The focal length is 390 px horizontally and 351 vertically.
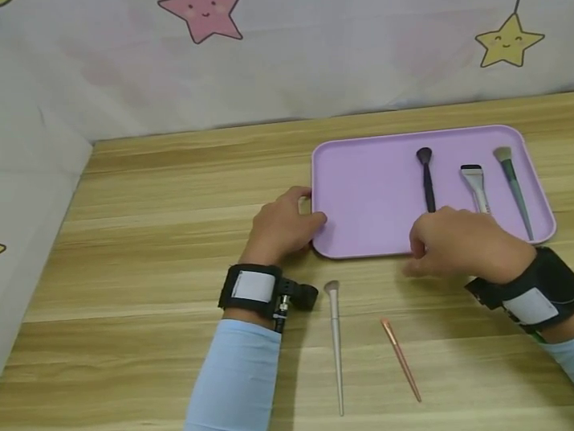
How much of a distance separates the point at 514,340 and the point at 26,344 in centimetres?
58.8

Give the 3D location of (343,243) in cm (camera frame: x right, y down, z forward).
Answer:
(7.3, 4.1, 50.3)

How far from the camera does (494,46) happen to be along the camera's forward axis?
543 millimetres

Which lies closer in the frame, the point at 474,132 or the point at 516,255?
the point at 516,255

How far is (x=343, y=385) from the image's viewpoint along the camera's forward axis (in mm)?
412

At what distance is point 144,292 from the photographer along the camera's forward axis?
535mm

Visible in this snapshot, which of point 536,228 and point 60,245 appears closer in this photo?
point 536,228

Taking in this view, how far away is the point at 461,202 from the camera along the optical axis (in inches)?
19.63

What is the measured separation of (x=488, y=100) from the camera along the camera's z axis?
605 mm

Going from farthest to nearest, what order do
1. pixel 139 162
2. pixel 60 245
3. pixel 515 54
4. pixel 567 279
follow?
pixel 139 162 > pixel 60 245 > pixel 515 54 > pixel 567 279

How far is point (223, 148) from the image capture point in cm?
67.1

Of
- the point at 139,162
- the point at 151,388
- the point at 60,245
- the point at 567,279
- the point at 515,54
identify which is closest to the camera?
the point at 567,279

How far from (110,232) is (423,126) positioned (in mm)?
494

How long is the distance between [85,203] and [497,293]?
1.984 ft

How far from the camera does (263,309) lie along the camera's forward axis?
40.9 cm

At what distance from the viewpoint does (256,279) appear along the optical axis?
1.318 feet

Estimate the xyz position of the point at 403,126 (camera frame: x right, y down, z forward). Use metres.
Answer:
(0.179, -0.151, 0.593)

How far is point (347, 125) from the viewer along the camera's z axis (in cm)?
64.0

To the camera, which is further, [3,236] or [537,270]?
[3,236]

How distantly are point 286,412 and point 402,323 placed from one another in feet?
0.541

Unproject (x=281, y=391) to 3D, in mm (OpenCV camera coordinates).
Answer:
(-6, 214, 423)

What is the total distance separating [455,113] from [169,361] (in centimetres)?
55.3

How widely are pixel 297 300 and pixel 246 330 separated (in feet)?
0.238
